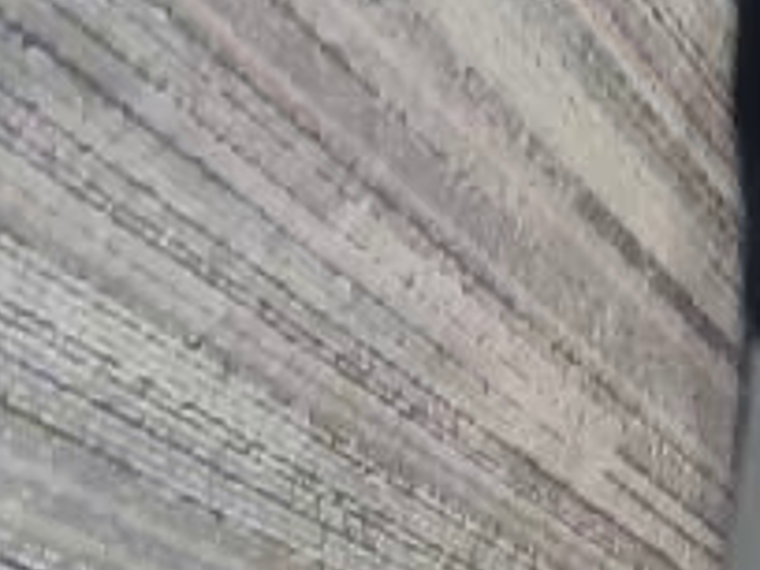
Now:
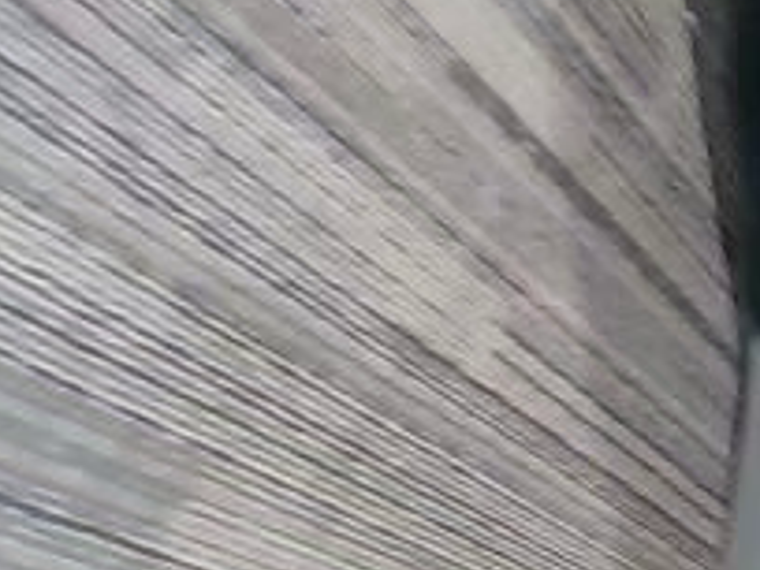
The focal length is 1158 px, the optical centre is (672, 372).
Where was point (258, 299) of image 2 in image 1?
[385, 425]
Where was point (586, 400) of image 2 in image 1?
[694, 519]
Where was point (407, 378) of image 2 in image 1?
[521, 498]
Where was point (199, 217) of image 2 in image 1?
[336, 349]
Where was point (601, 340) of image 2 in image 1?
[712, 459]
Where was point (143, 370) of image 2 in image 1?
[278, 495]
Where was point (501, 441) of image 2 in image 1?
[609, 563]
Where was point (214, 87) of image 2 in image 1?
[363, 234]
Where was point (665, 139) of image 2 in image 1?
out of view
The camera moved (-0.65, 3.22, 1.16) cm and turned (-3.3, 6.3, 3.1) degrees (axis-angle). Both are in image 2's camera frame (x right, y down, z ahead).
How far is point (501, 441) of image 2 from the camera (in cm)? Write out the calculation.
Same point in image 1: (609, 563)
Lens distortion: small
With the camera's turn undone = (609, 563) rotated by (3.3, -6.3, -3.1) degrees = (490, 503)
Disparity in y = 503 - 441 = 62 px
Pixels from centre = 503 - 372 = 131 px
Depth = (focal length · move down - pixels from centre · move ahead) / disparity = (1158 · 3.22 - 131 · 1.16) / 62 = (3728.76 - 151.96) / 62 = 3576.8 / 62 = 57.7 cm
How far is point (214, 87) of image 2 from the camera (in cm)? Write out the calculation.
Same point in image 1: (363, 234)
Lens distortion: small
With the camera's turn undone = (363, 234) rotated by (3.3, -6.3, -3.1) degrees = (209, 181)
Disparity in y = 181 - 87 = 94 px
Pixels from centre = 181 - 372 = -191 px
Depth = (focal length · move down - pixels from centre · move ahead) / disparity = (1158 · 3.22 - (-191) · 1.16) / 94 = (3728.76 - (-221.56)) / 94 = 3950.32 / 94 = 42.0 cm
